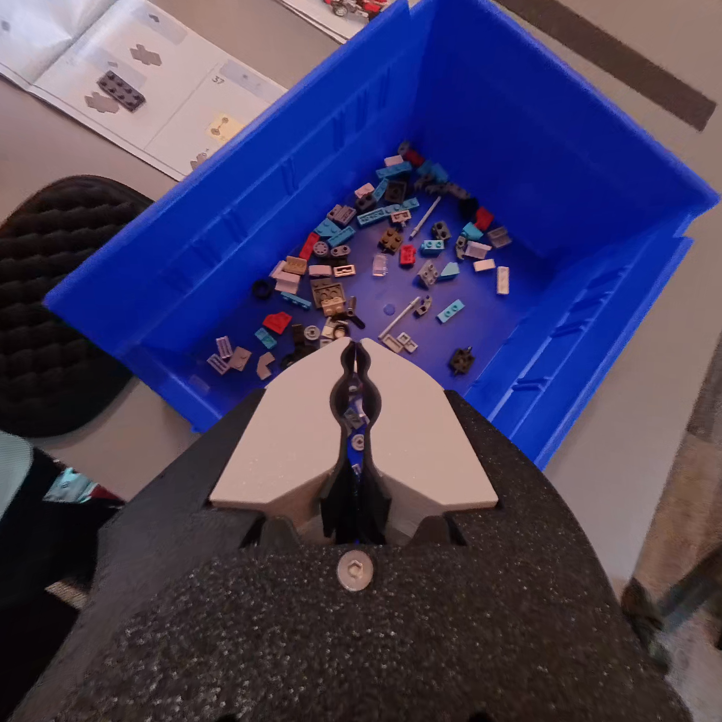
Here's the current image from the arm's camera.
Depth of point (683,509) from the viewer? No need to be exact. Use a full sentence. The photo places point (683,509) at a depth of 102 cm.
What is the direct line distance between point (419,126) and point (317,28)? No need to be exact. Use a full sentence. As the crow flies, point (419,126) to point (317,28) is 15 cm.
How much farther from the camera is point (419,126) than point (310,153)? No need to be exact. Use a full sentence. From the camera, point (419,126) is more distant than point (310,153) by 6 cm.
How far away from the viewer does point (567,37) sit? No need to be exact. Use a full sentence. The distance between the lens and point (567,37) is 32 cm.
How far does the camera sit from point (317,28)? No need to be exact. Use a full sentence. In camera coordinates, point (317,28) has a depth of 28 cm.
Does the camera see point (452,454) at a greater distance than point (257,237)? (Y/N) N
